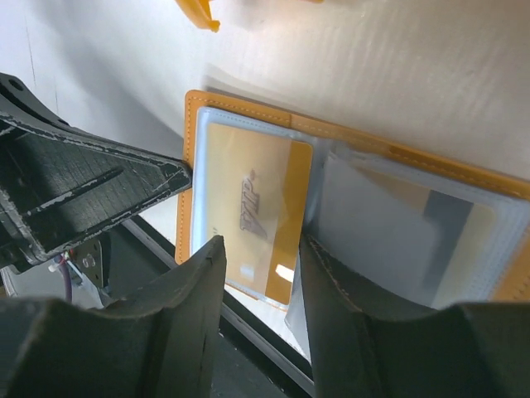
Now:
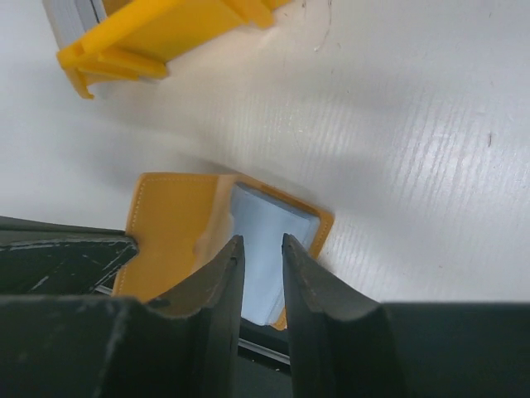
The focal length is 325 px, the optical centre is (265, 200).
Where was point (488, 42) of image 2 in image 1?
out of view
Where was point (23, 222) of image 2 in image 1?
moved
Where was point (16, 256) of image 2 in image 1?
moved
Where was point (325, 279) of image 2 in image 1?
on the gripper
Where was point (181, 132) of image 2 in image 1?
[371, 116]
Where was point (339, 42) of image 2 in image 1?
out of view
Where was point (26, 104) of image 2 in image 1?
[124, 17]
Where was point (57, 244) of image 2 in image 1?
moved
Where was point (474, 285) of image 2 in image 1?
out of view
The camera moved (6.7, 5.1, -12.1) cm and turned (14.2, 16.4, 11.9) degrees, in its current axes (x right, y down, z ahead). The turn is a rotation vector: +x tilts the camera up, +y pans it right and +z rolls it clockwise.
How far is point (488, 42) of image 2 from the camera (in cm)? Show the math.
Match in image 1: out of view, so can't triangulate
Depth ≈ 19.5 cm
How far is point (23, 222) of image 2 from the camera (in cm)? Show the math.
Match in image 1: it moved, so can't triangulate
Depth ≈ 14.8 cm
